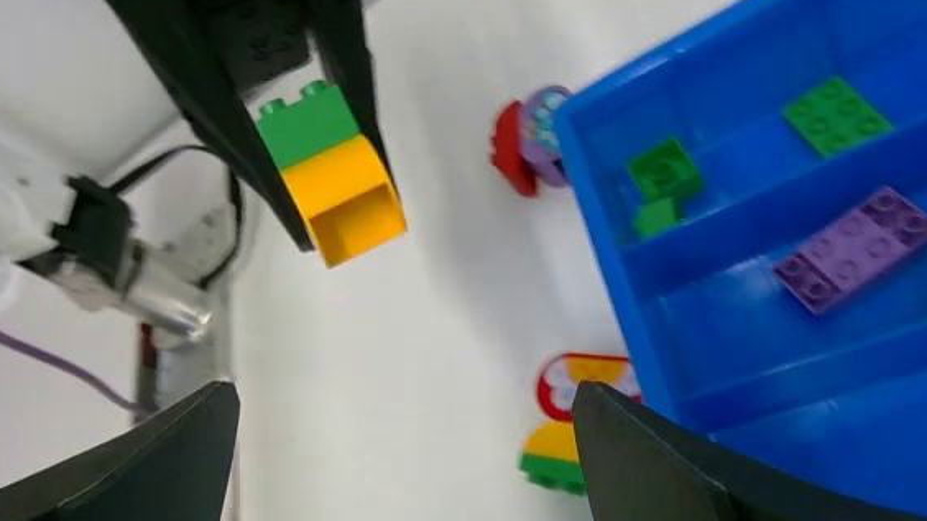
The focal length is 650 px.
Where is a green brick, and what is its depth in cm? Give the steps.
Pixel: (661, 173)
Edge pixels: (641, 191), (690, 161)
Apparent span = sqrt((690 - 641)^2 + (191 - 161)^2) = 57 px
Real span: about 3.1 cm
Depth = focal length * real span / apparent span = 650 * 3.1 / 57 = 35.4 cm
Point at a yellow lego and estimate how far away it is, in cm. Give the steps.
Pixel: (344, 194)
Edge pixels: (323, 152), (369, 246)
Apparent span = sqrt((369 - 323)^2 + (246 - 152)^2) = 105 px
Real span: about 3.6 cm
Depth = focal length * real span / apparent span = 650 * 3.6 / 105 = 22.3 cm
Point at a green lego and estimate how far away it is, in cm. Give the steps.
Pixel: (296, 132)
Edge pixels: (264, 142), (346, 103)
Apparent span = sqrt((346 - 264)^2 + (142 - 103)^2) = 91 px
Real span: about 3.2 cm
Depth = focal length * real span / apparent span = 650 * 3.2 / 91 = 22.9 cm
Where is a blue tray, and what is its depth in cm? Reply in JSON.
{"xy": [822, 396], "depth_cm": 29.3}
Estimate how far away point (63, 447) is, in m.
0.663
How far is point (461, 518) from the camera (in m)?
0.382
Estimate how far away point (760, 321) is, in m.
0.326
